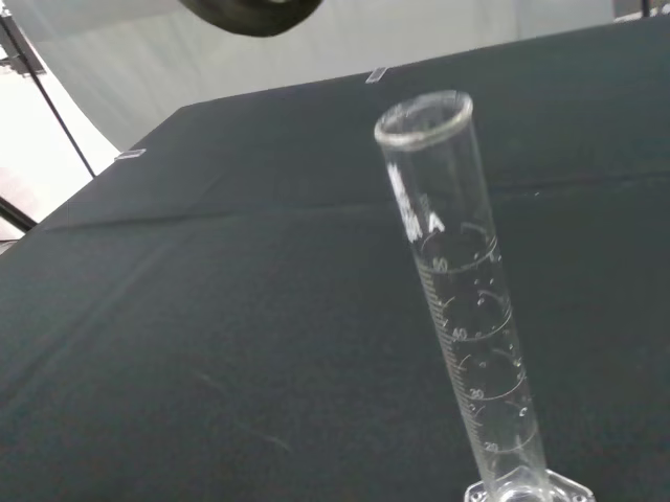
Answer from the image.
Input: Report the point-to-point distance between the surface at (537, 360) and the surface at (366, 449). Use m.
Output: Approximately 0.108 m.
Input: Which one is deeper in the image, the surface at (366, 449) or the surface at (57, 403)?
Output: The surface at (57, 403).
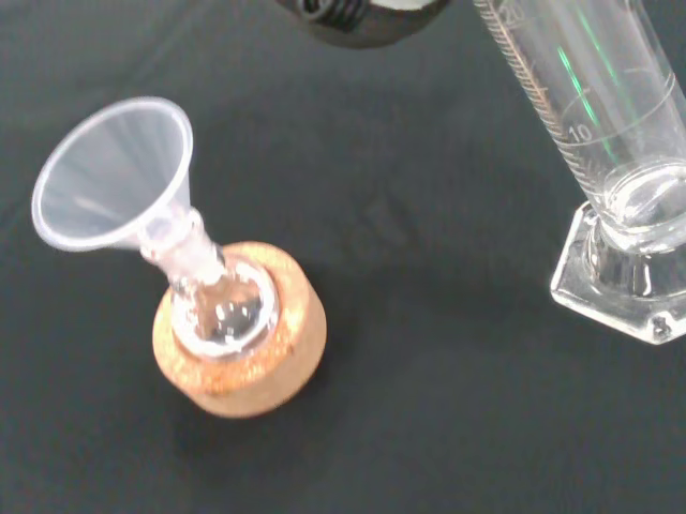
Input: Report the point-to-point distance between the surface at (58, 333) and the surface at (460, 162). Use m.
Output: Approximately 0.251 m.
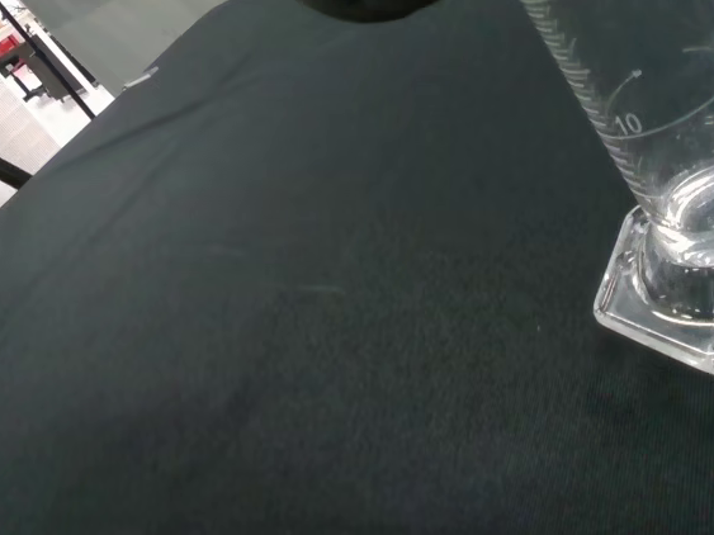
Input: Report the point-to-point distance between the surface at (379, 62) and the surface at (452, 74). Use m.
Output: Approximately 0.082 m.
